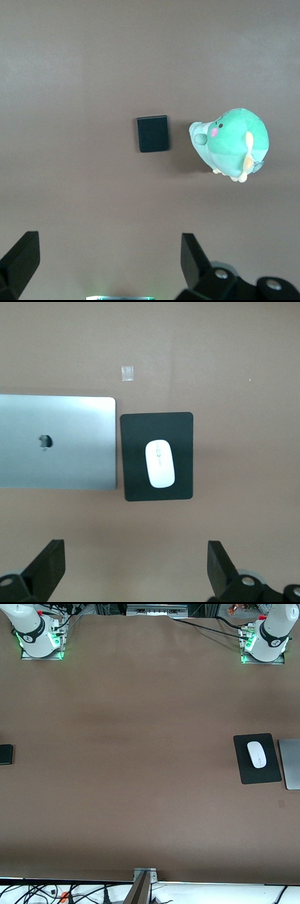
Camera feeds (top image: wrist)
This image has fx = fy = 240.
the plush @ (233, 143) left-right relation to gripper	Right
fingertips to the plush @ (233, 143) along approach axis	9.9 inches
